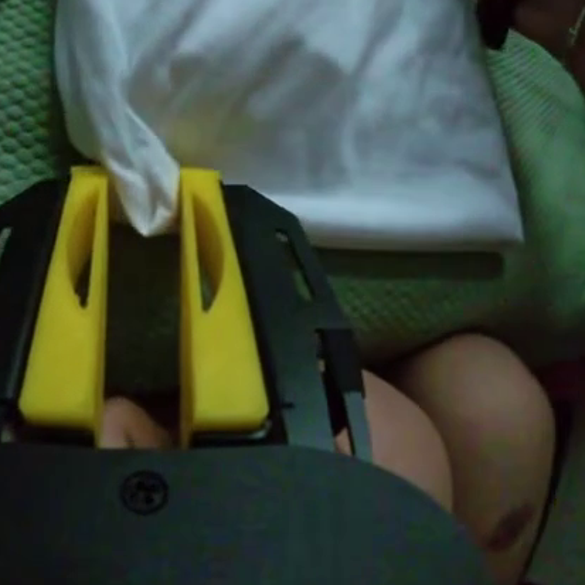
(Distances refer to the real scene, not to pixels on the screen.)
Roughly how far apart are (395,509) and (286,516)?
1.8 cm

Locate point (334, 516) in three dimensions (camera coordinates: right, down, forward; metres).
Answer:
(0.009, 0.034, 0.059)

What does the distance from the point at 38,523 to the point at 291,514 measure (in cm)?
3.5

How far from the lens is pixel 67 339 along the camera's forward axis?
0.226 feet

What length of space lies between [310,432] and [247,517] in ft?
0.07

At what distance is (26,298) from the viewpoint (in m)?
0.07

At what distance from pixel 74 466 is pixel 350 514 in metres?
0.04

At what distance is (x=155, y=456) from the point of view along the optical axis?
0.06m

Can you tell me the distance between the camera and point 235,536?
2.09 inches

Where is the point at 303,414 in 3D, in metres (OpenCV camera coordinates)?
(0.003, 0.022, 0.075)

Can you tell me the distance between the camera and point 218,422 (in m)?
0.07

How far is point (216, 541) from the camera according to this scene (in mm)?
52

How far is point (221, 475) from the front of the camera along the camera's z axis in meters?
0.06

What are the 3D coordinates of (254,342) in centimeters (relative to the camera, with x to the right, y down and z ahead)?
(-0.7, 1.0, 8.3)

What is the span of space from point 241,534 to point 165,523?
11 millimetres

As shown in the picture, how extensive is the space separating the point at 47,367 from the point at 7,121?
134 mm

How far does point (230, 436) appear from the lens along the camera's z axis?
72 millimetres

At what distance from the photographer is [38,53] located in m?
0.13
